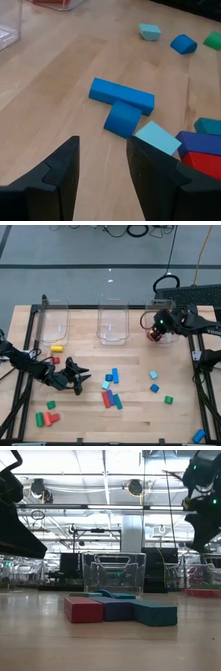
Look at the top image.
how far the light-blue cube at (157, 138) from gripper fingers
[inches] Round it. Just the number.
4

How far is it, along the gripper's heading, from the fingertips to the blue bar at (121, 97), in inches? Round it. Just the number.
5

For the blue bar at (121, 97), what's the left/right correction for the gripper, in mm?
33 right

